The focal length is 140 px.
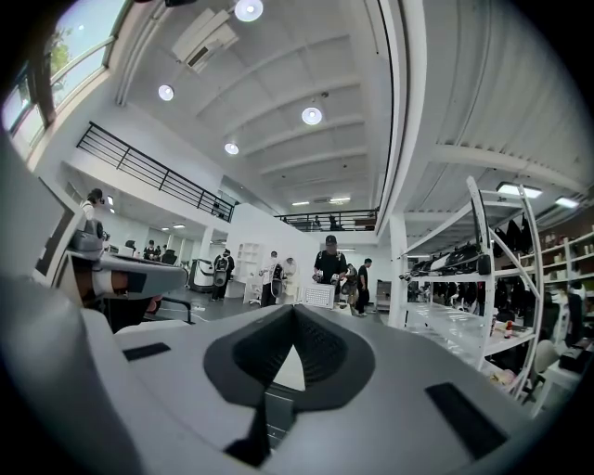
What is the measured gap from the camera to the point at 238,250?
468.2 cm

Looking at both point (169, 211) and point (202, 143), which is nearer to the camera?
point (169, 211)

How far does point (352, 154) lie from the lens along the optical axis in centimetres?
492.8

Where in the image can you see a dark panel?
(279, 414)

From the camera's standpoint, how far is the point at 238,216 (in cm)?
526.9

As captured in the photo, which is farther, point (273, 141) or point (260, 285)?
point (273, 141)

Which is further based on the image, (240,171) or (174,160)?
(240,171)

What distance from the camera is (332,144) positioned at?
4724mm

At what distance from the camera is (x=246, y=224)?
493.3 cm

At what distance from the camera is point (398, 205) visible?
204.8cm

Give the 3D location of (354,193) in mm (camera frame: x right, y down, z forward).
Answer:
(2993, -2282, 6861)

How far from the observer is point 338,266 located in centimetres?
220.4

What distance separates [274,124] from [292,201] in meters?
4.65

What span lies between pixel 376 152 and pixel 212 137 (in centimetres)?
634.2

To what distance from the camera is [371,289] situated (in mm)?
5055

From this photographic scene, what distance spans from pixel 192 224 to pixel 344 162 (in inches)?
258.39

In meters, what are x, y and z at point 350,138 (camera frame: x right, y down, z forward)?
(1.967, -3.627, 4.354)

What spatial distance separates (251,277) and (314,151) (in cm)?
528.3
